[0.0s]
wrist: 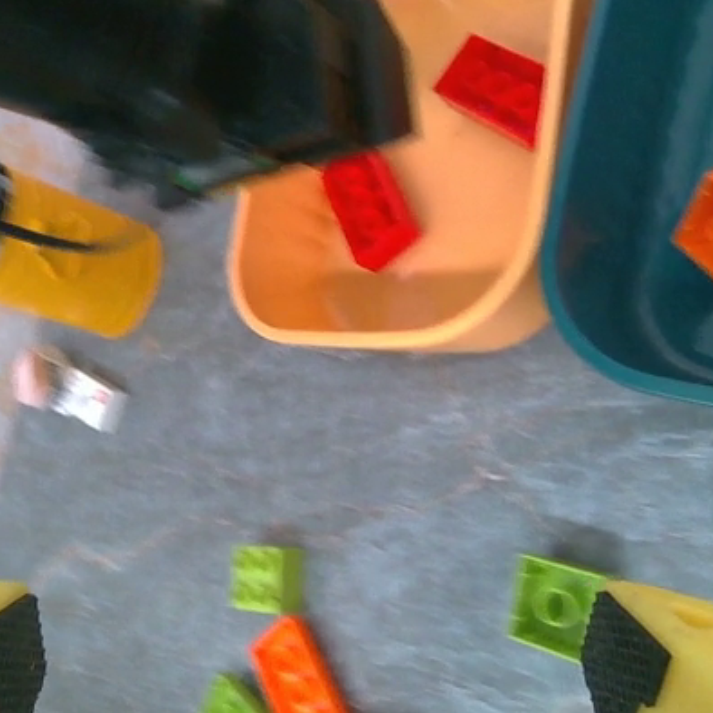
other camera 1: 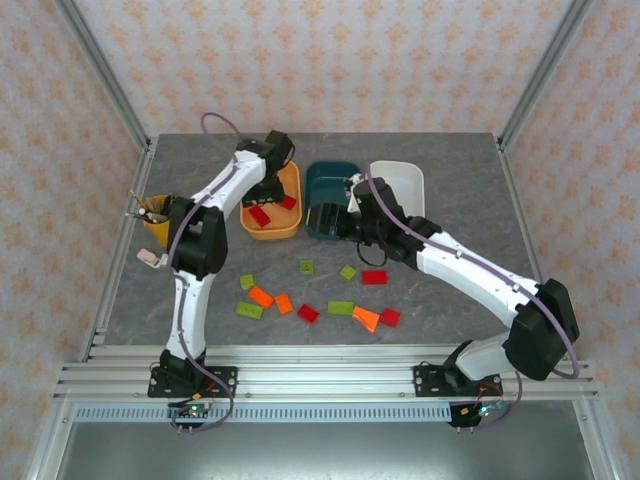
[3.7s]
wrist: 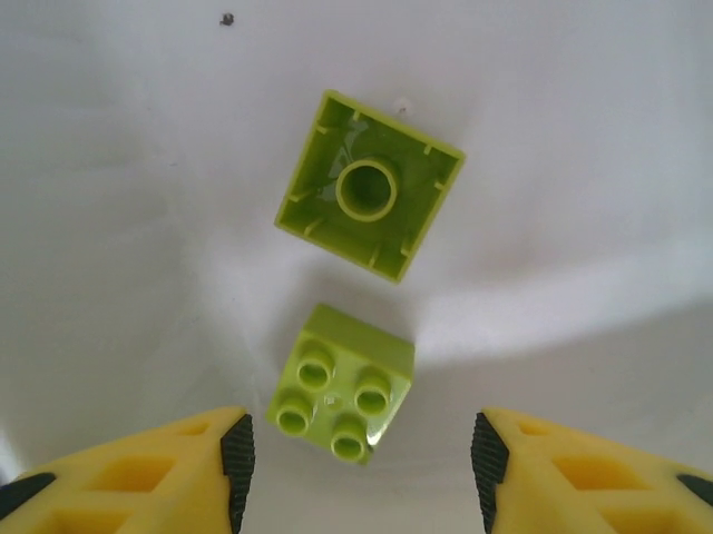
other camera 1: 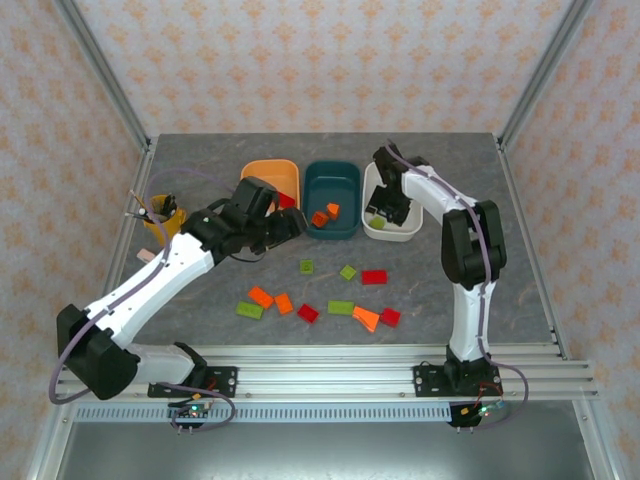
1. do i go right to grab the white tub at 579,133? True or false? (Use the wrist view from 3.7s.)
true
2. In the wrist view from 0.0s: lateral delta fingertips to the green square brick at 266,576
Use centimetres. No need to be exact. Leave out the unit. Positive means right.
-2
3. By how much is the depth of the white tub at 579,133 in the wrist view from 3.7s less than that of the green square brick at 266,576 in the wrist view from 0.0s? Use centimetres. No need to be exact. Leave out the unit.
25
